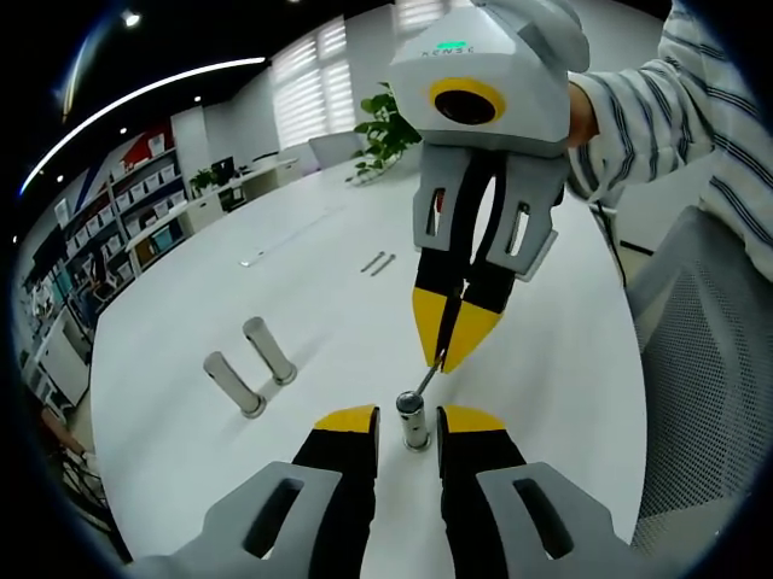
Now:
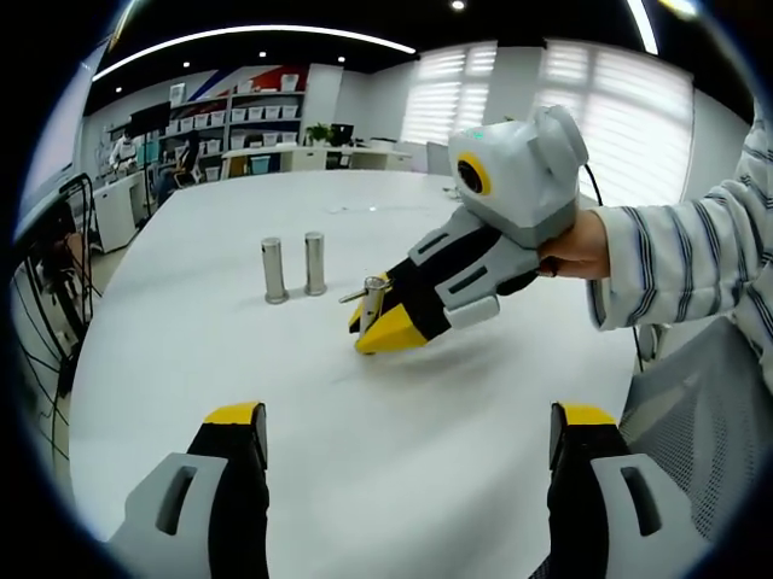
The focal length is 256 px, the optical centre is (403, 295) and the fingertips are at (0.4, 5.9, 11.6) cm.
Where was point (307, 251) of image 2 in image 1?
[254, 345]
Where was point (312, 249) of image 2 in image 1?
[257, 339]
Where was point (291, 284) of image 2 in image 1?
[257, 383]
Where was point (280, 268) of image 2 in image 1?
[237, 378]
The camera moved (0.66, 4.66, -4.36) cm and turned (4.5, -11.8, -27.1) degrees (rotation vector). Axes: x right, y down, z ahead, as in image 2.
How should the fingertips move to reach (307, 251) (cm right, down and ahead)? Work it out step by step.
Same point in image 1: (254, 345)
Lens distortion: significant, but it mostly cancels in the depth
With the camera's turn undone = (254, 345) rotated by (-4.5, 11.8, 27.1) degrees = (305, 304)
Shift in y = 304 - 251 = 53 px
Pixels from centre = 304 - 295 = 9 px
Depth = (focal length × move down - pixels from centre × move ahead) / shift = (256 × 4.66 - 9 × (-4.36)) / 53 = (1192.96 - (-39.24)) / 53 = 1232.2 / 53 = 23.2 cm
Right of the camera ≈ -9.3 cm
Down from the camera ≈ -4.2 cm
Offset = (right, down, depth) - fingertips = (-9.3, -4.2, 23.2) - (0.4, 5.9, 11.6) = (-9.7, -10.1, 11.6) cm
Between the fingers? no
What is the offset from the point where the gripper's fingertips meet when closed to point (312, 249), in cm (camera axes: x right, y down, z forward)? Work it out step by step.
Same point in image 1: (257, 339)
Lens distortion: significant, but it mostly cancels in the depth
With the camera's turn undone = (257, 339) rotated by (-4.5, 11.8, 27.1) degrees = (310, 300)
Shift in y = 300 - 249 = 51 px
Pixels from centre = 300 - 295 = 5 px
Depth = (focal length × move down - pixels from centre × move ahead) / shift = (256 × 4.66 - 5 × (-4.36)) / 51 = (1192.96 - (-21.8)) / 51 = 1214.76 / 51 = 23.8 cm
Right of the camera ≈ -9.0 cm
Down from the camera ≈ -4.5 cm
Offset = (right, down, depth) - fingertips = (-9.0, -4.5, 23.8) - (0.4, 5.9, 11.6) = (-9.4, -10.4, 12.2) cm
Between the fingers? no
